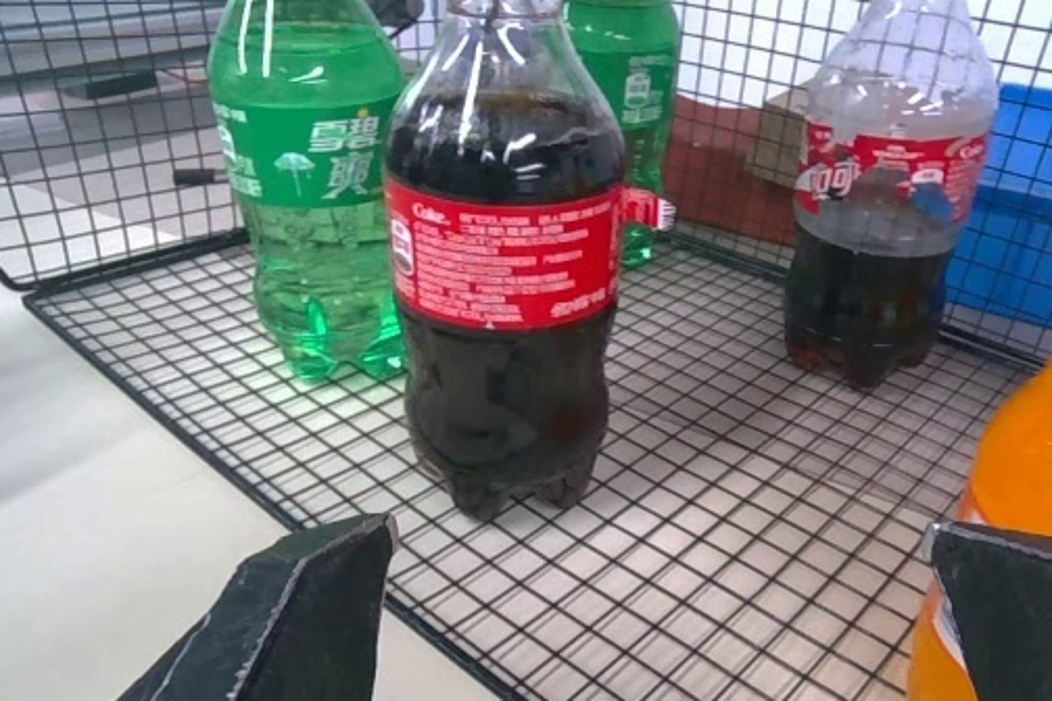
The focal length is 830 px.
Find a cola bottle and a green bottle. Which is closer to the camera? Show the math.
Cola bottle: at (506, 144), depth ≈ 19.9 cm
Green bottle: at (305, 67), depth ≈ 25.3 cm
Comparison: 19.9 < 25.3
Closer to the camera: cola bottle
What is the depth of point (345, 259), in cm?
28.8
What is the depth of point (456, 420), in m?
0.24
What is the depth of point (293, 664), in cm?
7.0
